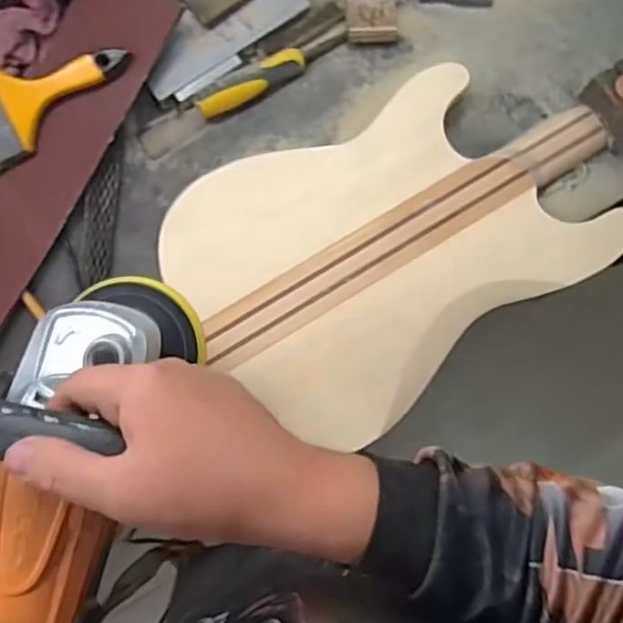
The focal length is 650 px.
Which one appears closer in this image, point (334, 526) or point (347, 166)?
point (334, 526)

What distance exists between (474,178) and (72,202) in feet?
1.395

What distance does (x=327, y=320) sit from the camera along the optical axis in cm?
67.1

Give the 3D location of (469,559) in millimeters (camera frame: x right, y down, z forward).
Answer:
(77, 121, 323)

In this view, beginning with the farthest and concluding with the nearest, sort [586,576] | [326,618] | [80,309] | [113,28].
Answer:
[113,28] → [80,309] → [326,618] → [586,576]

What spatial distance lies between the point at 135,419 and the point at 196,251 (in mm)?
362

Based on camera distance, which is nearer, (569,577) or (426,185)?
(569,577)

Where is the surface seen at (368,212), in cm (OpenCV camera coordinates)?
(6.0, -10.4, 66.9)

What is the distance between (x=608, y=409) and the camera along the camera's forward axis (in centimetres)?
145.4

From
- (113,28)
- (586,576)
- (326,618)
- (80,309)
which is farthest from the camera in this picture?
(113,28)

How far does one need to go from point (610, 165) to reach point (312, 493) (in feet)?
1.876

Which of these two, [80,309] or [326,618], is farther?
[80,309]

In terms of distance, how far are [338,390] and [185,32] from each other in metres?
0.427

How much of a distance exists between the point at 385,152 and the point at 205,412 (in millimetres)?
418

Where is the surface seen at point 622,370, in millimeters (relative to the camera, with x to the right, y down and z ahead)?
(702, 132, 1455)

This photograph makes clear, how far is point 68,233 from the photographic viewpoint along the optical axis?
0.709 metres

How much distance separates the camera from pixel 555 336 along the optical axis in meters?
1.465

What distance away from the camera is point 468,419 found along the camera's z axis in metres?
1.446

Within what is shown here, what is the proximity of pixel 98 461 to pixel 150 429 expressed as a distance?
0.027 meters

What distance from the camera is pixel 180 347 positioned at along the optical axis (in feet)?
1.694

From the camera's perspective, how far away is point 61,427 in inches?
13.74

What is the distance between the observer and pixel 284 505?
12.55 inches

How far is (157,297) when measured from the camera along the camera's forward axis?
51.8cm
